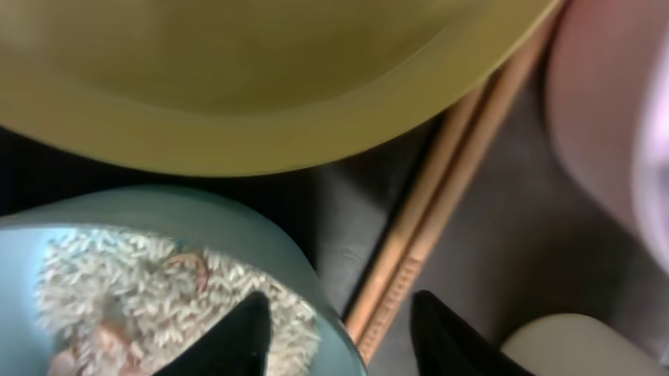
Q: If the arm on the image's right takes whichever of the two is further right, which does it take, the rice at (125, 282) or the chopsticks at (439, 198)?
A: the chopsticks
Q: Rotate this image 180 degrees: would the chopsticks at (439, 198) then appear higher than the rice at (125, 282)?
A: no
